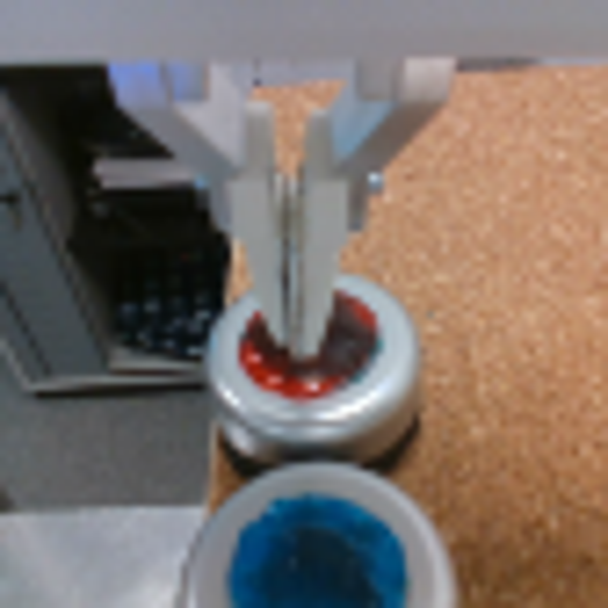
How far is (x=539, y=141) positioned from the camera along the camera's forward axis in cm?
35.8

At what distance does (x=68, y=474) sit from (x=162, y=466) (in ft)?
0.724

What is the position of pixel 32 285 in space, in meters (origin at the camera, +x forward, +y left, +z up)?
(1.625, 0.590, 0.041)

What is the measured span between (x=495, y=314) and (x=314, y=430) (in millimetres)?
103

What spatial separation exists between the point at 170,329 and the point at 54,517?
110.5cm

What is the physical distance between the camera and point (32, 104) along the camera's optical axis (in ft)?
4.833

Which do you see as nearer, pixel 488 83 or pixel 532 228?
pixel 532 228

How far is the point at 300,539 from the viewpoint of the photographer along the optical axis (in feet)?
0.604

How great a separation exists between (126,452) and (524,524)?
1681 mm

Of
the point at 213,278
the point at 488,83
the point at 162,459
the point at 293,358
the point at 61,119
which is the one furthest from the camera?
the point at 213,278

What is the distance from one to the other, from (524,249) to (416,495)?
121mm

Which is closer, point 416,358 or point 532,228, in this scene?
point 416,358

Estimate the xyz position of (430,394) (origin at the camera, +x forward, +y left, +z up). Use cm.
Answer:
(26.4, -4.2, -3.1)

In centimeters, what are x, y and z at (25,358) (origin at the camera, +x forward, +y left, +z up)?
(178.9, 66.6, -12.5)

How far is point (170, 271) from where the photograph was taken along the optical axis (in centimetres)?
194.0

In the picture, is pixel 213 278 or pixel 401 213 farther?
pixel 213 278

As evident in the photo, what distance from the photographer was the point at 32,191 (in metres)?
1.457

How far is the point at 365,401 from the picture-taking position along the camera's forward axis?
222mm

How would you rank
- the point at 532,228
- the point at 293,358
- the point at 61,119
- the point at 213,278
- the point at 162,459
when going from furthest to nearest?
the point at 213,278
the point at 162,459
the point at 61,119
the point at 532,228
the point at 293,358

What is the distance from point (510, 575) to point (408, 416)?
53 mm

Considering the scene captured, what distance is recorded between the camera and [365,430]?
221mm

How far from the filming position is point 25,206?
1.477m

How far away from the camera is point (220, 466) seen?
25.1cm
